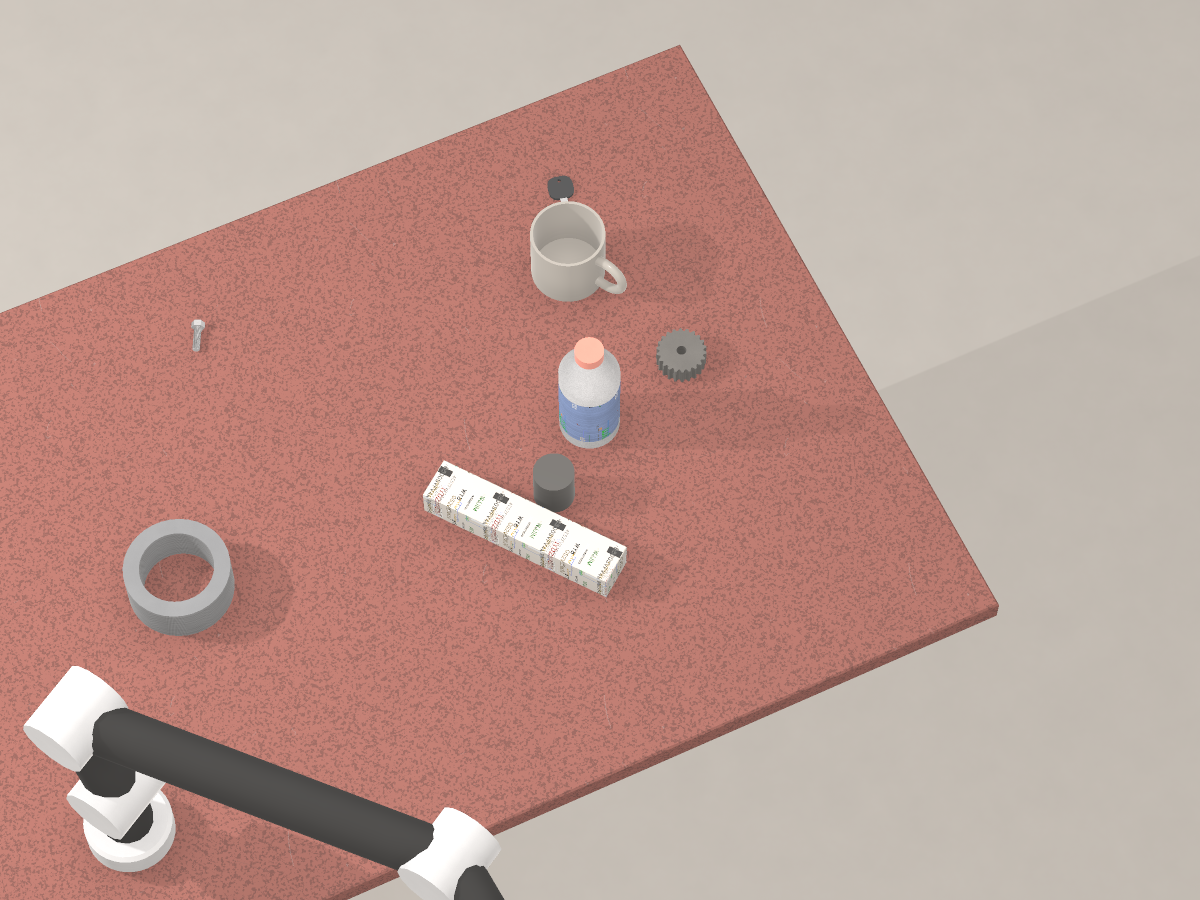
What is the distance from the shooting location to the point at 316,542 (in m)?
3.62

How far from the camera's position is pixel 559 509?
142.80 inches

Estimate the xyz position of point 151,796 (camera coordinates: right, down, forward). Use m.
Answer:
(-0.428, 0.331, 3.363)

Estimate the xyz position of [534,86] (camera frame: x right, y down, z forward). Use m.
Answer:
(-0.087, -0.480, 4.657)

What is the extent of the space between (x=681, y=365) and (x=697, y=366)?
1.8 centimetres

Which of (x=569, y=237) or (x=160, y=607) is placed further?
(x=569, y=237)

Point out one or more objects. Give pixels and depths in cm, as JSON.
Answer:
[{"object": "box", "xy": [525, 528], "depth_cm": 358.1}, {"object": "gear", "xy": [681, 355], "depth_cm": 369.0}]

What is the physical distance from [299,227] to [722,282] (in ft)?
1.50

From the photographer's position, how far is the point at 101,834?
3435 mm

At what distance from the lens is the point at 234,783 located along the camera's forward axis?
10.592 ft

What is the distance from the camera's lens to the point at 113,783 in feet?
10.87

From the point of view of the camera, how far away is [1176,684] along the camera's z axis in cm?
427.1

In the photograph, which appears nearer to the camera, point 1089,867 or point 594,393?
point 594,393

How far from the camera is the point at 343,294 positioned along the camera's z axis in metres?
3.75

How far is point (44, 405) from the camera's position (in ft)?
12.10

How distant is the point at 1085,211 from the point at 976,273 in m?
0.17

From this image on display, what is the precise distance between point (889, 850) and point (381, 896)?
0.60 m

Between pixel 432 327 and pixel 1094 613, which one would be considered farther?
pixel 1094 613
